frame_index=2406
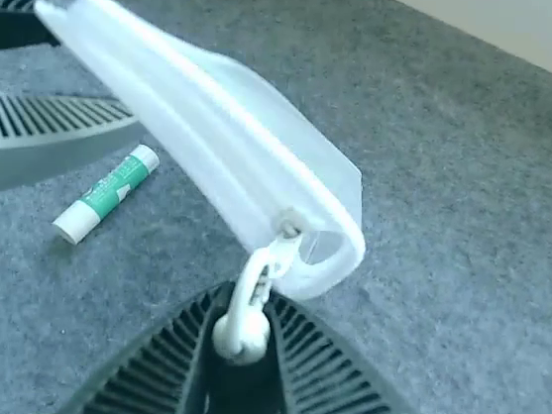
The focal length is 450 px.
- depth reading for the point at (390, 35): 44.6 cm
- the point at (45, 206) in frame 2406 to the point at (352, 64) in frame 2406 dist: 28.5 cm
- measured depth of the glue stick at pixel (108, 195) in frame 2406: 29.3 cm
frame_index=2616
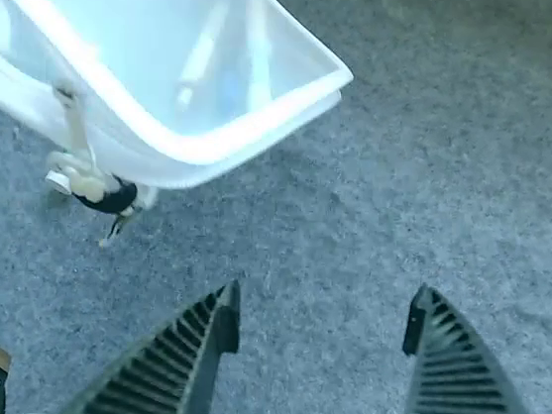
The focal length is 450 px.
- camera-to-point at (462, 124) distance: 34.6 cm
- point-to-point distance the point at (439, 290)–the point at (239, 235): 13.4 cm
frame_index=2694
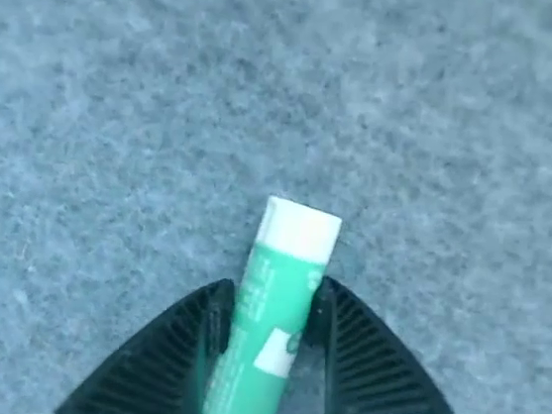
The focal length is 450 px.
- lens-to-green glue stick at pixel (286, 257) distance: 10.9 cm
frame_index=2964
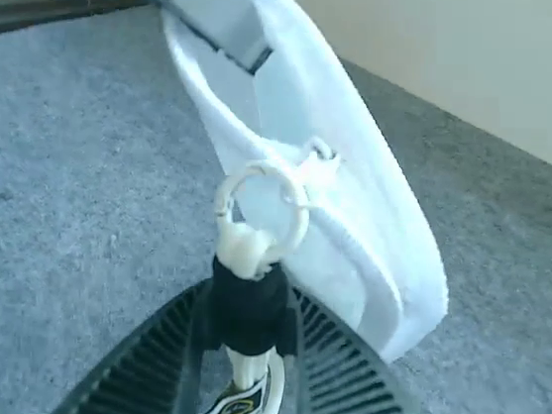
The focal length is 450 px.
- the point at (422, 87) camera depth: 53.1 cm
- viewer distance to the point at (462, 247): 36.5 cm
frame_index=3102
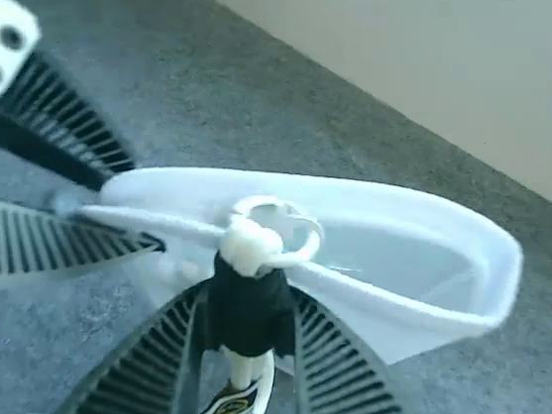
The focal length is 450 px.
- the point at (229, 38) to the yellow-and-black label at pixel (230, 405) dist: 50.6 cm
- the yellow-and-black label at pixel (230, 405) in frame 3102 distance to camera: 13.4 cm
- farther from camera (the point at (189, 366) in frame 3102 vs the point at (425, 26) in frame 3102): The point at (425, 26) in frame 3102
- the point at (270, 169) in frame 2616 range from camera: 32.7 cm
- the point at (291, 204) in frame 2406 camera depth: 12.2 cm
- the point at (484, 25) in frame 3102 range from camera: 44.2 cm
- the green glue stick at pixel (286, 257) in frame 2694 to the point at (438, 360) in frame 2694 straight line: 5.0 cm
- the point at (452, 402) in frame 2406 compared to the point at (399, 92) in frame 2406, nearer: The point at (452, 402) in frame 2406
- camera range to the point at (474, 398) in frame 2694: 11.6 cm
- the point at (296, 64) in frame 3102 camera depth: 55.7 cm
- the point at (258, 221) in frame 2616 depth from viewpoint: 30.8 cm
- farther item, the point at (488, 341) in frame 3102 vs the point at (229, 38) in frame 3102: The point at (229, 38) in frame 3102
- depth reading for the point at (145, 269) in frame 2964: 32.1 cm
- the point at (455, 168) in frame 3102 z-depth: 49.3 cm
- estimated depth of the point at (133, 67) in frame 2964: 53.5 cm
